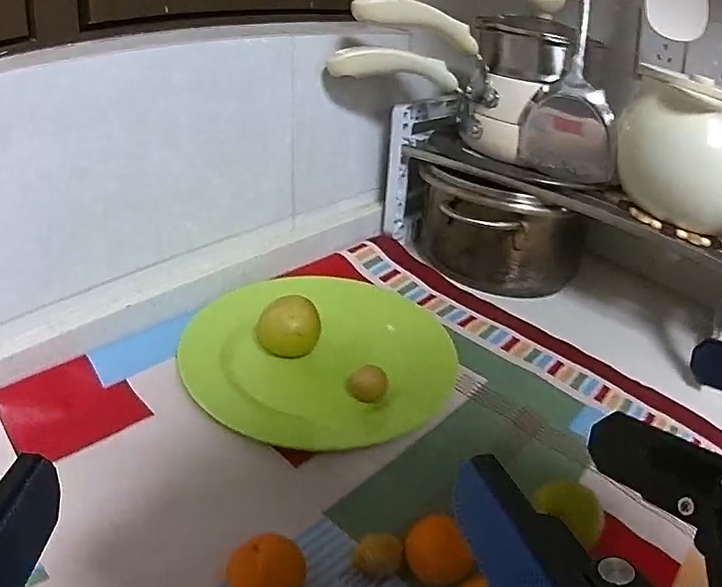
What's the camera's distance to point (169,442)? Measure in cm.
I'd estimate 34.5 cm.
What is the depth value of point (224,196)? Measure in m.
I'd say 0.469 m.
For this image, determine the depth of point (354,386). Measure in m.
It's roughly 0.384 m from the lens.
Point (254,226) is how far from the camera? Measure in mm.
Around 509 mm.
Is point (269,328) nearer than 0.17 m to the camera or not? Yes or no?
No.
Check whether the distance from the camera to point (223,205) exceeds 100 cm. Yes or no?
No.
